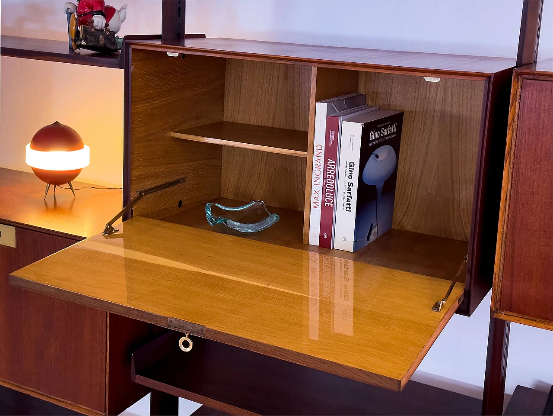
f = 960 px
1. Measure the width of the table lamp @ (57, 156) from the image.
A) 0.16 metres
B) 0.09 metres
A
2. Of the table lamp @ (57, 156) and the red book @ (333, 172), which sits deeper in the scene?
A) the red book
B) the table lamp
B
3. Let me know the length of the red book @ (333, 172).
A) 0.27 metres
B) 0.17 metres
A
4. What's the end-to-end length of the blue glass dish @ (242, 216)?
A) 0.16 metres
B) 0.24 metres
A
